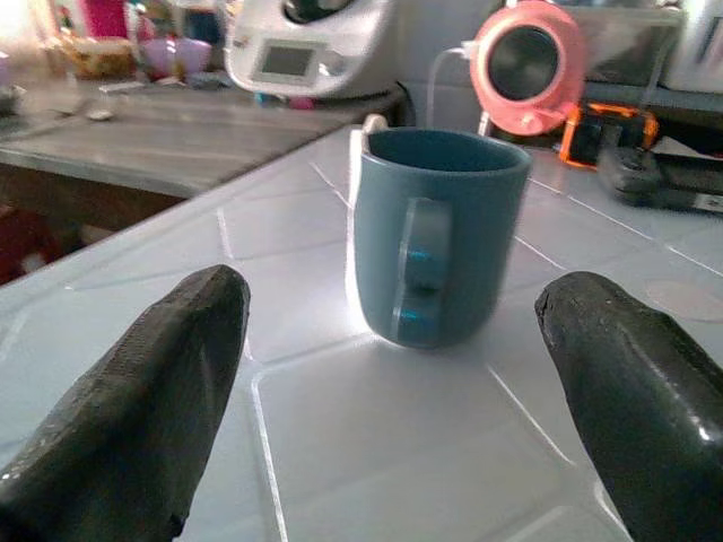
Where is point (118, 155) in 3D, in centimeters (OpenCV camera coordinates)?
(-24.9, -11.8, 48.0)

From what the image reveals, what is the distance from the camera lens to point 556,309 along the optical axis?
9.3cm

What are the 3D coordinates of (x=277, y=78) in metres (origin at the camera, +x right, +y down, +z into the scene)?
(-0.127, -0.305, 0.738)

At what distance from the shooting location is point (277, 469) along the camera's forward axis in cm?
15.5

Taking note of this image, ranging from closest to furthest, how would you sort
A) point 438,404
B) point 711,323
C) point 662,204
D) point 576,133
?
point 438,404 < point 711,323 < point 662,204 < point 576,133

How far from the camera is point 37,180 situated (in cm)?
50.3

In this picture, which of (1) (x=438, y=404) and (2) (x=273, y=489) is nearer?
(2) (x=273, y=489)

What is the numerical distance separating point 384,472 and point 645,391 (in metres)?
0.108

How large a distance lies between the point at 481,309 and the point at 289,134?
0.440m

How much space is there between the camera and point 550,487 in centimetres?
15.2

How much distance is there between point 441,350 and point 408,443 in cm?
5.6

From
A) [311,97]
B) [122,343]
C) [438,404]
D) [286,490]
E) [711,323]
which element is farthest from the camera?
[311,97]

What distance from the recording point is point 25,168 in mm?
495

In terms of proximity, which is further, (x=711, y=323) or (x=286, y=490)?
(x=711, y=323)

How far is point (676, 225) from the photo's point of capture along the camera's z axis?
360 mm

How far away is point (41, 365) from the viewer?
195 millimetres

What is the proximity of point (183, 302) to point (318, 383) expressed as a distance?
4.79 inches

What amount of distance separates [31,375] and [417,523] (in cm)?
16.3

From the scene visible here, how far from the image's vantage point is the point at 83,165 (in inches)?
18.03

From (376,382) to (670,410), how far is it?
13.9 centimetres

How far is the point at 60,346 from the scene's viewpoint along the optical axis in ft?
0.674

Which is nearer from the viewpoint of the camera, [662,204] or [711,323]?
[711,323]

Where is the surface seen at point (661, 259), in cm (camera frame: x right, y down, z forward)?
(20.5, -0.6, 30.6)
